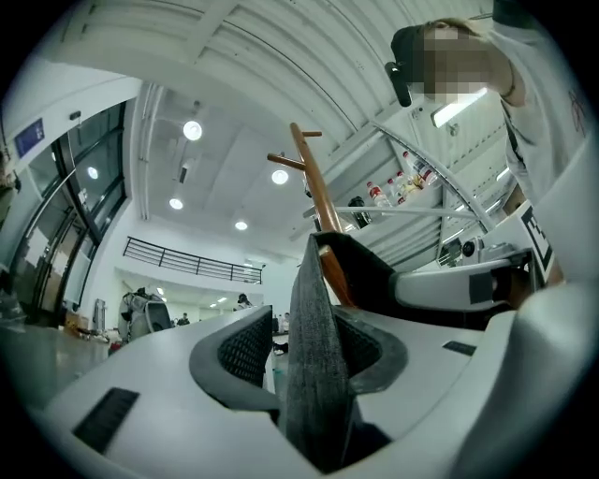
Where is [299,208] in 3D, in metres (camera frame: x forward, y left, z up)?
(5.351, -0.051, 1.193)

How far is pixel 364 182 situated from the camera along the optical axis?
881 millimetres

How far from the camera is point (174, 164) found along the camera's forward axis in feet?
9.83

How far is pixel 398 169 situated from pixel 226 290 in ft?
18.64

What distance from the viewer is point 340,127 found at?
1.37 meters

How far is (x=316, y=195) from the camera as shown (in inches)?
9.31

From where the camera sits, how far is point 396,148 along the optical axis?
62.8 centimetres

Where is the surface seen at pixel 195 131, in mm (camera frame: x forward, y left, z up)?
(2419, 2456, 2566)

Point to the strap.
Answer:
[316,364]

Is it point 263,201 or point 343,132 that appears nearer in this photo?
point 343,132

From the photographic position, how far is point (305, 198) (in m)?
4.99

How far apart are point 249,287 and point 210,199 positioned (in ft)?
12.08

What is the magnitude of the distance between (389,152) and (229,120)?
12.080ft

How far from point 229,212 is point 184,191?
1.76m

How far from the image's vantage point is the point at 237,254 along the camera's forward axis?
578.6cm

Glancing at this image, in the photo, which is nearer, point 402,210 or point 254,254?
point 402,210

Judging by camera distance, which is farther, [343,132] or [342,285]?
[343,132]

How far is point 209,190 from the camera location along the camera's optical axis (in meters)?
4.03
